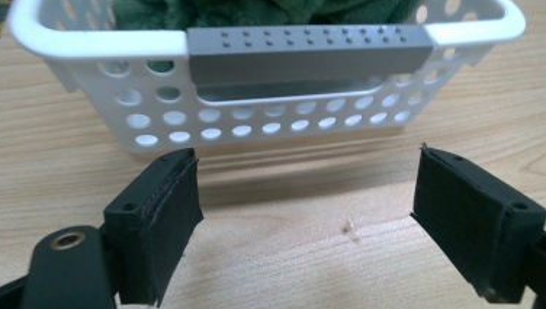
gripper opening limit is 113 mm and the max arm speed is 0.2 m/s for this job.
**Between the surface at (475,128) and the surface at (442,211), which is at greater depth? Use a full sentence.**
Between the surface at (475,128) and the surface at (442,211), the one lying at greater depth is the surface at (475,128).

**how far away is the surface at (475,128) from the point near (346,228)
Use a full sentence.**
Measured point to point, the point near (346,228) and the surface at (475,128) are 11.0 cm apart.

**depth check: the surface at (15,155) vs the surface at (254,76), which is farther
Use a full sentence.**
Of the pair the surface at (15,155) and the surface at (254,76), the one farther out is the surface at (15,155).

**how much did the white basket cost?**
i can't tell what the basket cost from a photo.

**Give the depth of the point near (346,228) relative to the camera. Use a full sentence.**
The distance between the camera and the point near (346,228) comes out to 14.7 cm.

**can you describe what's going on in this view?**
a white plastic basket with round holes and a grey handle sits on a light wood-grain surface, with some dark green fabric inside it. two black gripper fingers are open in the foreground, one on each side, with bare surface between them. there's a small brownish mark on the surface near the right finger.

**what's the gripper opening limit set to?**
the gripper opening limit is 113 mm.

